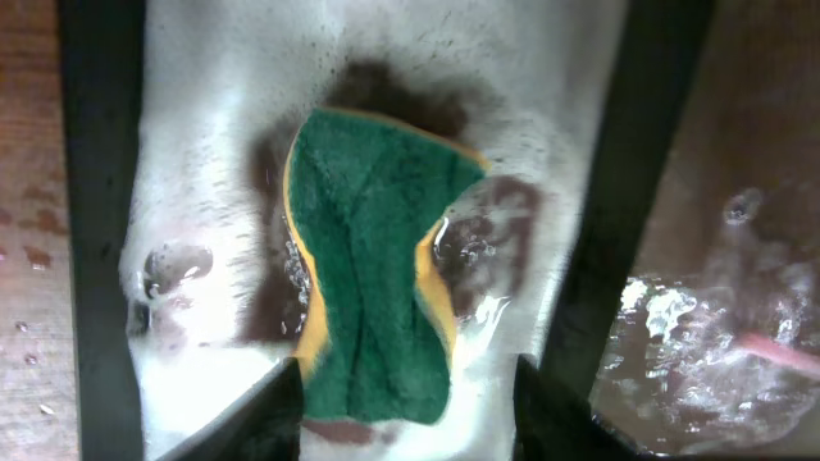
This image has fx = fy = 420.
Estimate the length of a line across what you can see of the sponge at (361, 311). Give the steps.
True size ≈ 10.8 cm
Edge pixels: (343, 418), (394, 120)
Size in pixels = √((394 - 343)² + (418 - 120)²) = 302 px
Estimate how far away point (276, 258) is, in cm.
17.0
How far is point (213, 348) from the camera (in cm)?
17.6
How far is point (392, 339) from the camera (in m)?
0.15
